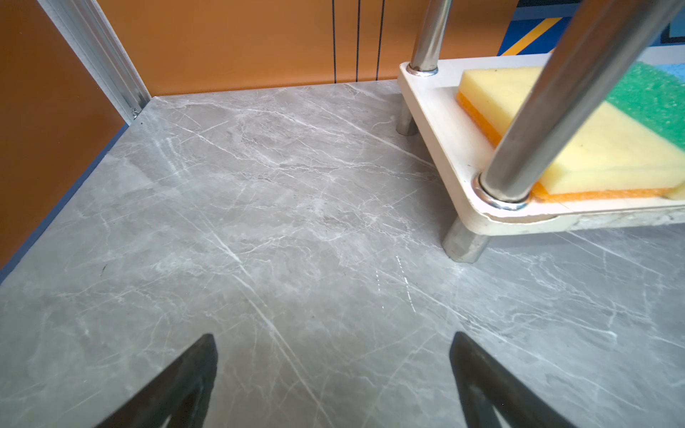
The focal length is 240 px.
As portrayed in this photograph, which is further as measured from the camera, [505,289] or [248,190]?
[248,190]

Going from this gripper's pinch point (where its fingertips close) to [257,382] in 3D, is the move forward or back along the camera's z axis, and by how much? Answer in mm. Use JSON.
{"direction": "forward", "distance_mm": 48}

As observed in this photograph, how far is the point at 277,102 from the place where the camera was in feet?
1.140

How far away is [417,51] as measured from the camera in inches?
9.08

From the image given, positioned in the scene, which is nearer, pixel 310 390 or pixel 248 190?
pixel 310 390

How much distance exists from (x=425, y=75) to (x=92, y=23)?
0.441 meters

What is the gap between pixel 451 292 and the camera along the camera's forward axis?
17.0 cm

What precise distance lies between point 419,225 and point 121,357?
229mm

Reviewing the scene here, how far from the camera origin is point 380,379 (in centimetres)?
14.0

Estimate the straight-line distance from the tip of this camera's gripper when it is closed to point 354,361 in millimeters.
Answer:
65

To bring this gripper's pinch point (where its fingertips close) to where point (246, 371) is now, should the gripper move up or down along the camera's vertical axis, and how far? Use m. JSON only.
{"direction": "down", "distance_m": 0.041}

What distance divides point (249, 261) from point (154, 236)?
0.093m

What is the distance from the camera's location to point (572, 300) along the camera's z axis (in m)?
0.163

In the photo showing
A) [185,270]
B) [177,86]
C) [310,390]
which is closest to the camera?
[310,390]

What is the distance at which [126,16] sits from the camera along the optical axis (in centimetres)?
33.6

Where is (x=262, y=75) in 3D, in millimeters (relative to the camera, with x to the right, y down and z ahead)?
(-119, -211, 402)

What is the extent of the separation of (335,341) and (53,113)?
40.2 centimetres

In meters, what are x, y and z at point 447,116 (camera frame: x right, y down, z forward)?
(0.090, -0.070, 0.190)

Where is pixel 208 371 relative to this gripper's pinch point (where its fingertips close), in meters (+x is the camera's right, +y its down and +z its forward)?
(-0.045, 0.005, -0.005)

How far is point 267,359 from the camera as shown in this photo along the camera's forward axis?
14.9 centimetres

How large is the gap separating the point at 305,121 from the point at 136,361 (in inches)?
10.68

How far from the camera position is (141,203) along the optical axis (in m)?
0.235

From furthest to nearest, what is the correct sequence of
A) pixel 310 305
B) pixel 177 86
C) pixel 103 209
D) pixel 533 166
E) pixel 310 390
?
pixel 177 86, pixel 103 209, pixel 310 305, pixel 310 390, pixel 533 166

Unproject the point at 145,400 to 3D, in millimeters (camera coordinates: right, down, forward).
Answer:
(-50, 48, 64)

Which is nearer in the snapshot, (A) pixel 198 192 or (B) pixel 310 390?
(B) pixel 310 390

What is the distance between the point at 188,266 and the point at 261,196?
8.3 cm

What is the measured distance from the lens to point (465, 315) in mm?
160
